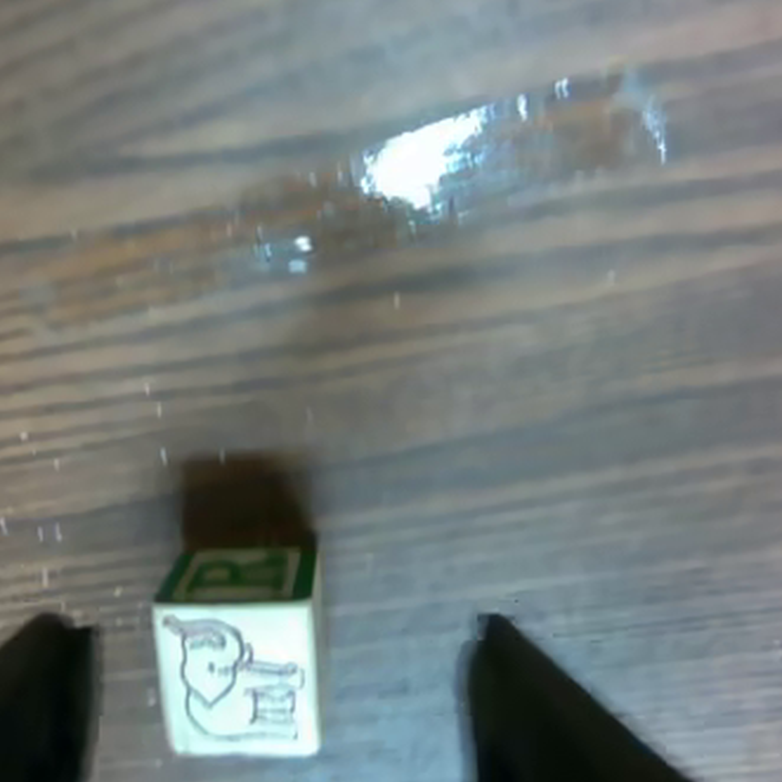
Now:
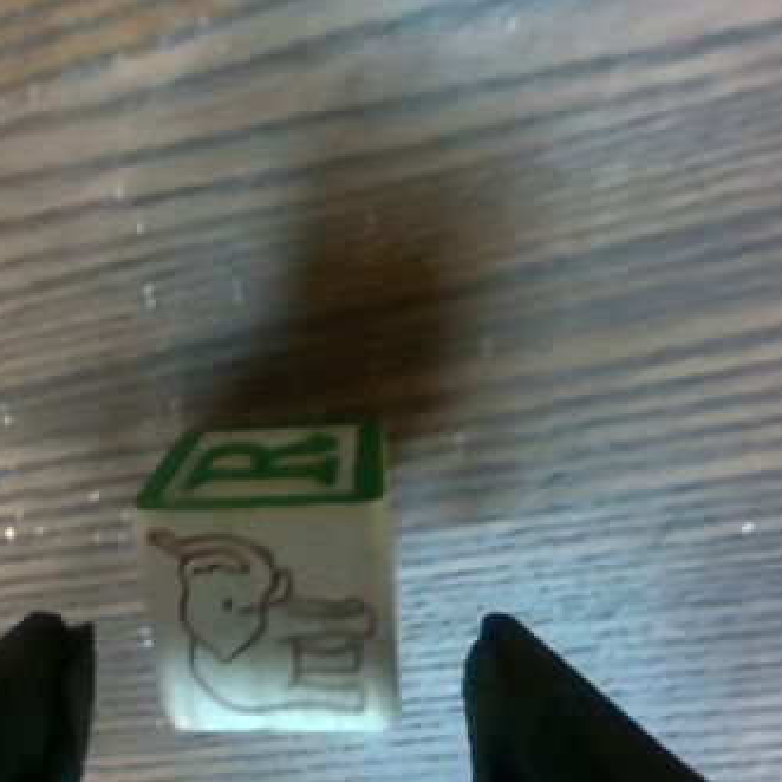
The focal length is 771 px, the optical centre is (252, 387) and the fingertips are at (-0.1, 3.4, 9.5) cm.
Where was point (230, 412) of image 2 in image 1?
[215, 536]
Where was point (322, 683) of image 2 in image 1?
[271, 719]
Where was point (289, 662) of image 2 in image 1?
[250, 705]
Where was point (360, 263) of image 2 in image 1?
[304, 441]
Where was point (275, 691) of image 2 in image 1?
[241, 725]
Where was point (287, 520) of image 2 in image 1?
[251, 612]
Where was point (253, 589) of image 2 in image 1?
[228, 656]
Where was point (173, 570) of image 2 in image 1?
[177, 644]
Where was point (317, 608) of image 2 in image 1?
[268, 669]
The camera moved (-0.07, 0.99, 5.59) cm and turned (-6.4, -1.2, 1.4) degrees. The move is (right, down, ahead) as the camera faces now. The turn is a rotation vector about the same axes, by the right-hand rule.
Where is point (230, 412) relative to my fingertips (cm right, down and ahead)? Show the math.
Same point in image 1: (215, 536)
Lens distortion: small
With the camera's turn undone = (215, 536) rotated by (6.4, 1.2, -1.4) degrees = (234, 449)
Disparity in y = 449 - 412 = 37 px
Pixels from centre = 449 - 387 = 62 px
Depth = (focal length · move down - pixels from centre · move ahead) / disparity = (771 · 0.99 - 62 · 5.59) / 37 = (763.29 - 346.58) / 37 = 416.71 / 37 = 11.3 cm
Right of the camera = (x - centre x) · depth / focal length = (230 - 252) · 11.3 / 771 = -0.3 cm
Down from the camera = (y - centre y) · depth / focal length = (412 - 387) · 11.3 / 771 = 0.4 cm
Offset = (right, down, depth) - fingertips = (-0.3, 0.4, 11.3) - (-0.1, 3.4, 9.5) = (-0.2, -3.0, 1.8) cm
Would the fingertips close on that exact spot? no
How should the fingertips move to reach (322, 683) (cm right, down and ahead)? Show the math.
Same point in image 1: (271, 719)
Lens distortion: small
With the camera's turn undone = (271, 719) rotated by (6.4, 1.2, -1.4) degrees = (293, 621)
Disparity in y = 621 - 683 = -62 px
Pixels from centre = 621 - 387 = 234 px
Depth = (focal length · move down - pixels from centre · move ahead) / disparity = (771 · 0.99 - 234 · 5.59) / (-62) = (763.29 - 1308.06) / (-62) = -544.77 / (-62) = 8.8 cm
Right of the camera = (x - centre x) · depth / focal length = (322 - 252) · 8.8 / 771 = 0.8 cm
Down from the camera = (y - centre y) · depth / focal length = (683 - 387) · 8.8 / 771 = 3.4 cm
Offset = (right, down, depth) - fingertips = (0.8, 3.4, 8.8) - (-0.1, 3.4, 9.5) = (0.9, 0.0, -0.7) cm
Would the fingertips close on that exact spot? yes
